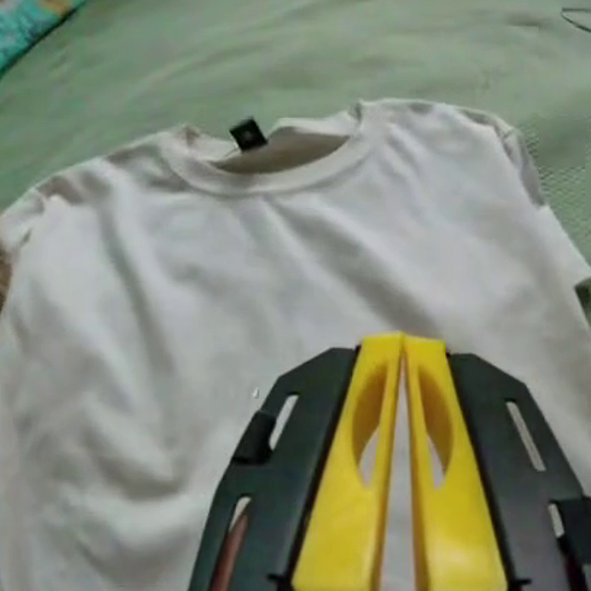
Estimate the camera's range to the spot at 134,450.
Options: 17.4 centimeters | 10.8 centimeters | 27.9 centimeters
27.9 centimeters

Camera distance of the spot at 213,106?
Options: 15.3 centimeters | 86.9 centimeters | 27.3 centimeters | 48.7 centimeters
48.7 centimeters

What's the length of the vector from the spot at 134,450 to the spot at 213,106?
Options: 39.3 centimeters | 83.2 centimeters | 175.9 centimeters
39.3 centimeters

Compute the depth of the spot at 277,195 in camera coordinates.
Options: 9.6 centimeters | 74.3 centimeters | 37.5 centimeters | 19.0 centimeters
37.5 centimeters

